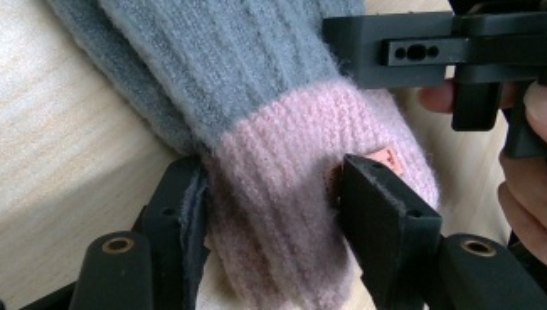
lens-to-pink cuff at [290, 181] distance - 3.5 inches
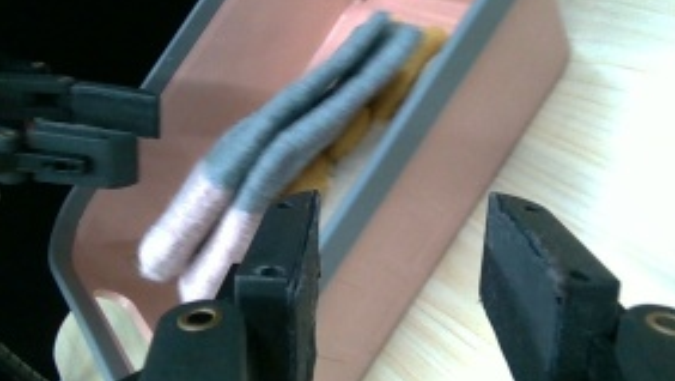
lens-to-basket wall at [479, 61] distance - 7.9 inches
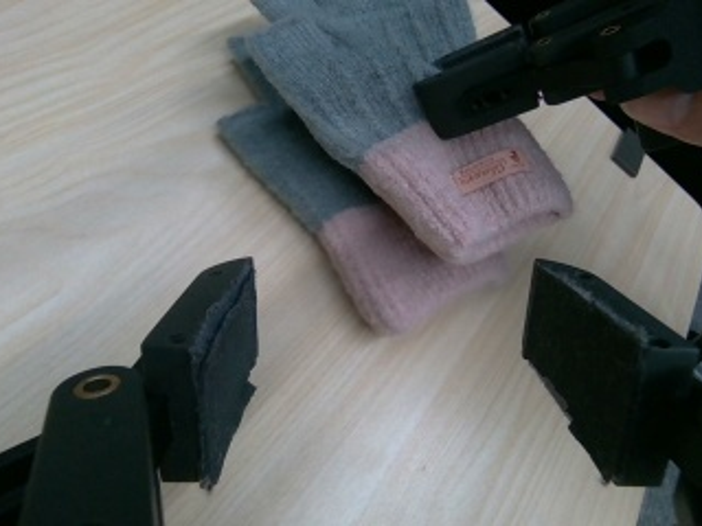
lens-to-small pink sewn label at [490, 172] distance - 7.0 inches
